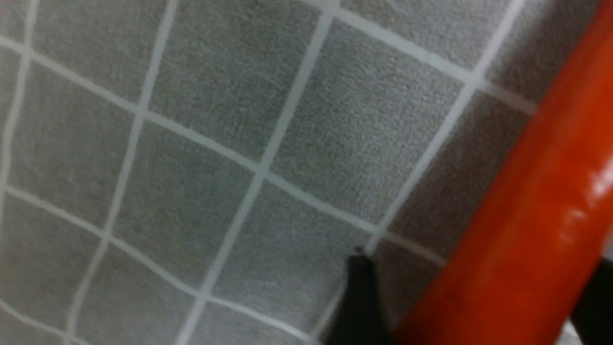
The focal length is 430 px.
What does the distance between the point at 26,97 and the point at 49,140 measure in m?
0.015

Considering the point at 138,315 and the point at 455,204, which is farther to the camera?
the point at 138,315

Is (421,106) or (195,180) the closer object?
(421,106)

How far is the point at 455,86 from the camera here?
11.1 cm

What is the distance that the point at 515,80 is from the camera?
0.108 metres

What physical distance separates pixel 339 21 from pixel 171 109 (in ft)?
0.184

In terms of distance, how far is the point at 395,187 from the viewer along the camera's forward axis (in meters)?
0.124

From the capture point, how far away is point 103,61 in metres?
0.129

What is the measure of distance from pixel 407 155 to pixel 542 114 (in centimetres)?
3.4

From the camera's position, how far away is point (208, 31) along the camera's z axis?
0.393 ft

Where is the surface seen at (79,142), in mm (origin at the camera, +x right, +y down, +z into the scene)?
(-74, -11, 141)

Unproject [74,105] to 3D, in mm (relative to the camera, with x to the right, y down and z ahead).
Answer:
(-73, -23, 136)

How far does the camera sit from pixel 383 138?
0.120 meters

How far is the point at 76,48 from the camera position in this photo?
13.0 cm

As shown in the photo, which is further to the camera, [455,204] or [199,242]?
[199,242]

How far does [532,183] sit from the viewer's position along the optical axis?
98mm

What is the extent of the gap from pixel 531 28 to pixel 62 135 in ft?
0.459

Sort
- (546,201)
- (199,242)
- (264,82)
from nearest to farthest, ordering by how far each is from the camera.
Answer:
1. (546,201)
2. (264,82)
3. (199,242)

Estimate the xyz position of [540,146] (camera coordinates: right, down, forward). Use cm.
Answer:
(5.2, -0.7, 9.8)

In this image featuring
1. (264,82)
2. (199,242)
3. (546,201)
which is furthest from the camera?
(199,242)

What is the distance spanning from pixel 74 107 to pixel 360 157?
0.298 ft

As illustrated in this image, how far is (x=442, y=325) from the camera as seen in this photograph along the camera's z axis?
10.7cm
